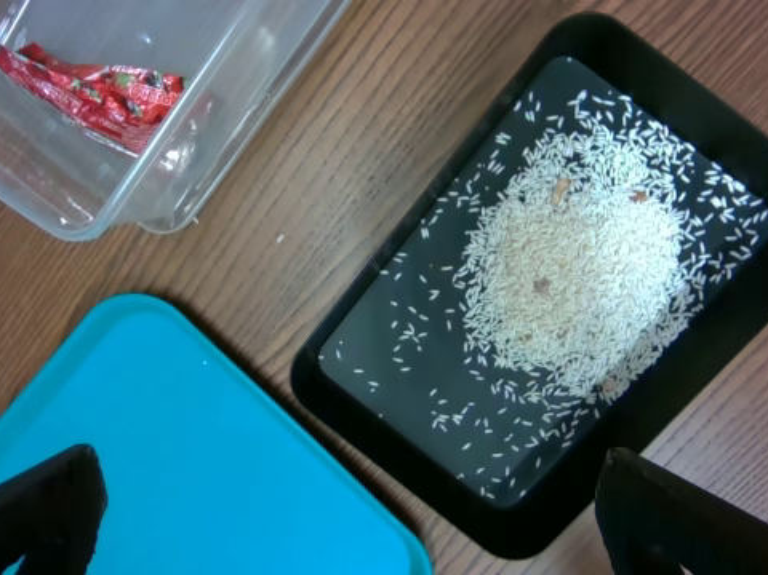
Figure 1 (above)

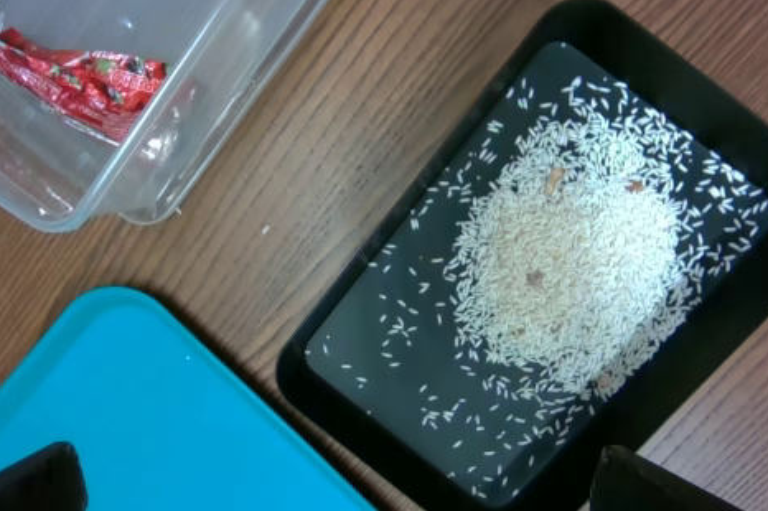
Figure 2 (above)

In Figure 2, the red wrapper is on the left.
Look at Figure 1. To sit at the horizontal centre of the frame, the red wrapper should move right.
